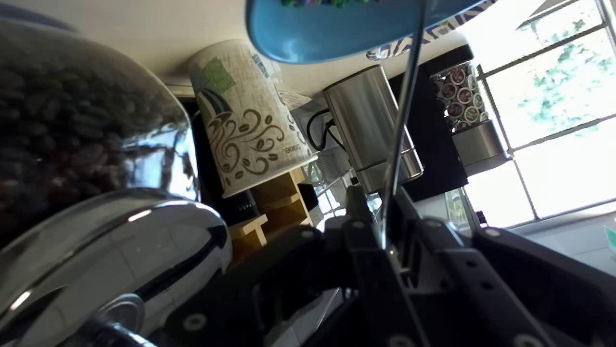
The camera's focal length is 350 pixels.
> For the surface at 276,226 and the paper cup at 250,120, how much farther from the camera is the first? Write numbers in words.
Nineteen centimetres.
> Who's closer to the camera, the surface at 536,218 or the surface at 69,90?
The surface at 69,90.
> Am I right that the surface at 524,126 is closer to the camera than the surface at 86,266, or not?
No.
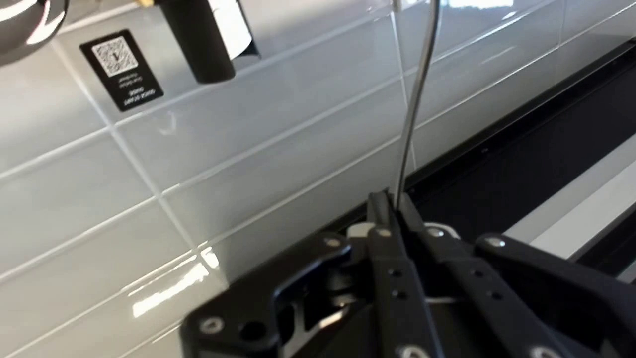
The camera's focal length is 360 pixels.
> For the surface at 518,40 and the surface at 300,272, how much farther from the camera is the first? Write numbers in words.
Fifty-seven centimetres.
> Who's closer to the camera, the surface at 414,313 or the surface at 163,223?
The surface at 414,313.
